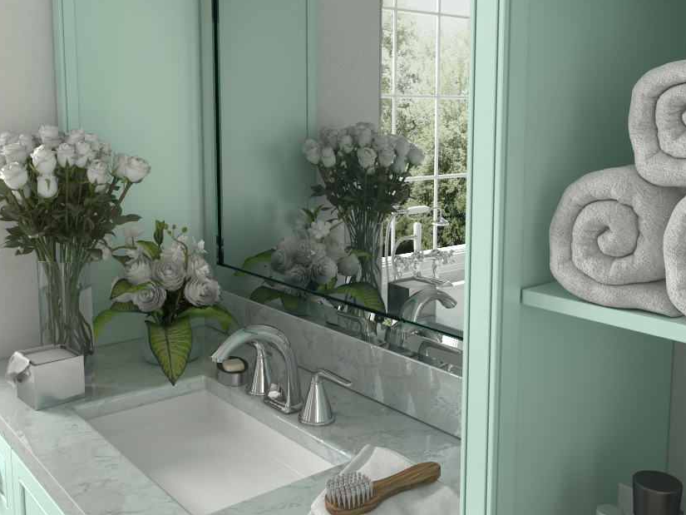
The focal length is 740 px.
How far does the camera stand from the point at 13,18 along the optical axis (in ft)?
6.26

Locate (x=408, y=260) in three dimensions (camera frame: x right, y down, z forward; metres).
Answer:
(0.14, 0.01, 1.63)

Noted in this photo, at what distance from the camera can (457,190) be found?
149 centimetres

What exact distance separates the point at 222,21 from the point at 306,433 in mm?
1213

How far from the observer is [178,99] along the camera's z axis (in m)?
2.19

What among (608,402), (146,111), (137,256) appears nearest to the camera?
(608,402)

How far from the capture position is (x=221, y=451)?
5.72 feet

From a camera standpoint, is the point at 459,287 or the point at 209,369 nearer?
the point at 459,287

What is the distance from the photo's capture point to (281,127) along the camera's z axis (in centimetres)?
194

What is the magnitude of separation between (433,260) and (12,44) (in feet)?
4.17

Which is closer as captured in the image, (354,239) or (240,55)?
(354,239)

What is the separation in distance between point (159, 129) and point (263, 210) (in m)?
0.42

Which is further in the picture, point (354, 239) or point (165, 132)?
point (165, 132)

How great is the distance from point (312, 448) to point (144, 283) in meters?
0.63

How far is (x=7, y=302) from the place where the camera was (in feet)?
6.63

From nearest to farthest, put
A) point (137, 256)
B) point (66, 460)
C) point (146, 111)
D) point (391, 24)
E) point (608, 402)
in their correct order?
point (608, 402) < point (66, 460) < point (391, 24) < point (137, 256) < point (146, 111)

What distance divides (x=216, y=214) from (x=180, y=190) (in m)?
0.13

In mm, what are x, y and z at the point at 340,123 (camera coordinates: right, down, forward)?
(-6, -321, 1750)

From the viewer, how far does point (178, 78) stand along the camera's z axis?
217cm

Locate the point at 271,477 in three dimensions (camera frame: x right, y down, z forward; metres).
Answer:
(-0.15, 0.47, 1.62)

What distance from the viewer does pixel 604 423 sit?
3.56 feet

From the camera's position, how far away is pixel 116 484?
1.36 meters

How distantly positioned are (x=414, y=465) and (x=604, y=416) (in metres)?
0.37
